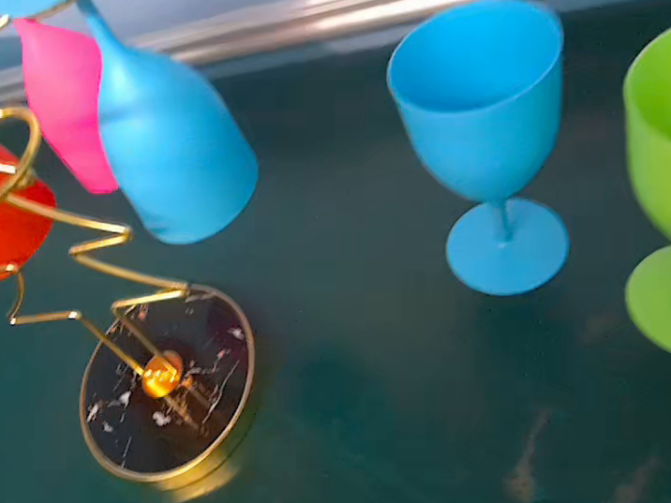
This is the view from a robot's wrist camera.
Depth to pixel <514, 110>, please. Roughly is fine. Say it as you would aloud.
Answer: thirty-five centimetres
I want the one farther from the camera, pixel <143, 398> or pixel <487, 481>.
Answer: pixel <143, 398>
How much is the distance from pixel <143, 398> to pixel <414, 366>? Roughly is fine. Say it as you would aloud.
Answer: twenty centimetres
When you look at this photo, can you tell me which of the two, pixel <414, 366> or pixel <669, 102>, is positioned farther away from the camera that took it?
Answer: pixel <414, 366>
